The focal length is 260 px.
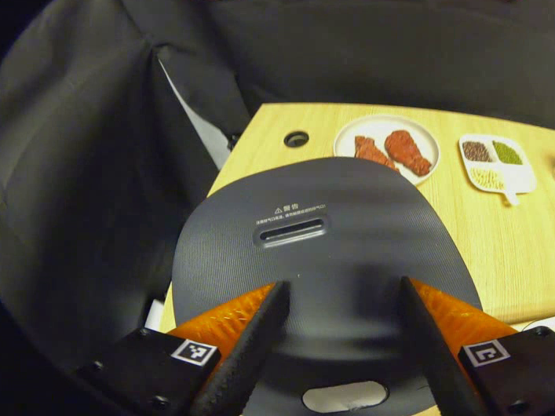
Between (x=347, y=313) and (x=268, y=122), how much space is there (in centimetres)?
58.8

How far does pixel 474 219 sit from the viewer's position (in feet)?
1.030

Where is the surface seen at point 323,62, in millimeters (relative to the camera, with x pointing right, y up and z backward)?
(89, 393, -500)

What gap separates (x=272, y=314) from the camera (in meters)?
0.120

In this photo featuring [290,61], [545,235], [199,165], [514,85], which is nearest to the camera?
[545,235]

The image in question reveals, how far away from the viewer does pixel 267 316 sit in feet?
0.374

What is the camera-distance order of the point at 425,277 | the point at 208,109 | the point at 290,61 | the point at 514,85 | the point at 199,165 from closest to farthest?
1. the point at 425,277
2. the point at 514,85
3. the point at 290,61
4. the point at 208,109
5. the point at 199,165

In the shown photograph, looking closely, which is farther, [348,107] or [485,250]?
[348,107]

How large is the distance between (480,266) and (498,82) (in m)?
0.438

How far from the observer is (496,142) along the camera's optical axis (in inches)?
14.48

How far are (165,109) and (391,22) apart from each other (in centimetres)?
79.7

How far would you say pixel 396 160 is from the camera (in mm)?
421

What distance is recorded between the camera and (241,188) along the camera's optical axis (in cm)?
22.0

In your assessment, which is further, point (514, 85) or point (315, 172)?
point (514, 85)

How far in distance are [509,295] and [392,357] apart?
29.4cm

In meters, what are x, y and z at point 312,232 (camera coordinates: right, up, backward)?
(0.024, -0.020, -0.173)

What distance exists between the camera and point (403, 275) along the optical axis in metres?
0.134

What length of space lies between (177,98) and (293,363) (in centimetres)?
100.3

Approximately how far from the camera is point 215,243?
0.643 ft

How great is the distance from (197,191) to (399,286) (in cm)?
116.2

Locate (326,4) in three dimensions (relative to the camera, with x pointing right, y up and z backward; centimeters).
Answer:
(6.4, 47.4, -34.9)

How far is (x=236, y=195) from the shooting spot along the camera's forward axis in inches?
8.54

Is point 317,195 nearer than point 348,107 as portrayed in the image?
Yes
